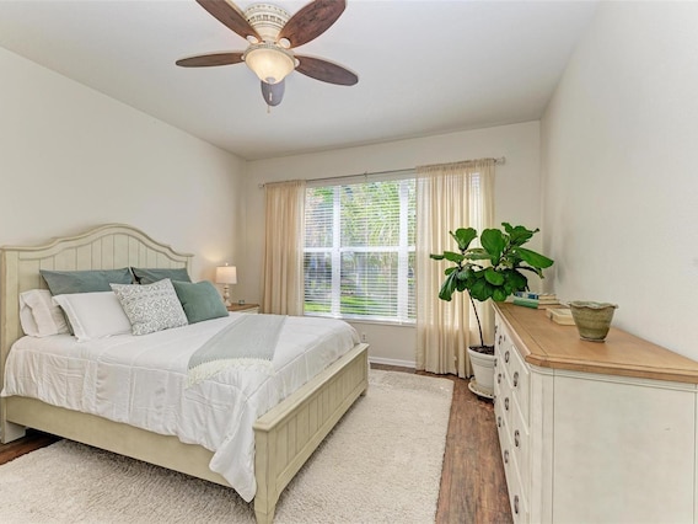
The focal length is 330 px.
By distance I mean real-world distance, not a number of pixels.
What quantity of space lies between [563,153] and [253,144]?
329 cm

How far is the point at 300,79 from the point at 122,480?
2.93 metres

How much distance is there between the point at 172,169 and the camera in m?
3.62

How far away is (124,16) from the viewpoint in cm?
194

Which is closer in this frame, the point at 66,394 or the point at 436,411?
the point at 66,394

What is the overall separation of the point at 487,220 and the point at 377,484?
2.71 m

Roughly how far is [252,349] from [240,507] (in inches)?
30.0

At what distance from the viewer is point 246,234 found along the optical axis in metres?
4.76

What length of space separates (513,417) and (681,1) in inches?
67.4

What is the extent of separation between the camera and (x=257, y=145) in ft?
13.7

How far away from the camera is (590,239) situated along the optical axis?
1.95m

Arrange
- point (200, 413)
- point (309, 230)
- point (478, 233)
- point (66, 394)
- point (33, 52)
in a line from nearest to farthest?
1. point (200, 413)
2. point (66, 394)
3. point (33, 52)
4. point (478, 233)
5. point (309, 230)

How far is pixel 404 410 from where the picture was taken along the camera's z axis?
8.94ft

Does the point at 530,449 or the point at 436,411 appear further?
the point at 436,411

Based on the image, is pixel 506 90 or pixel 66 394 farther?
pixel 506 90

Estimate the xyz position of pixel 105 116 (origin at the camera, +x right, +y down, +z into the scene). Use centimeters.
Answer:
(-217, -129, 292)

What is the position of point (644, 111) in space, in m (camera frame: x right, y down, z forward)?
(1.20, -0.61, 1.37)

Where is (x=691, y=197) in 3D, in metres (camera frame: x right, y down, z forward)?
(1.10, -0.21, 1.09)

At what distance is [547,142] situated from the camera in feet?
10.3

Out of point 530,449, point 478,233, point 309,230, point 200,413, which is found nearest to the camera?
point 530,449

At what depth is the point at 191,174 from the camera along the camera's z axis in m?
3.86

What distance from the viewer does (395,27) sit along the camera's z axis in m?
2.04

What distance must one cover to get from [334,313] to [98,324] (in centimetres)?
258
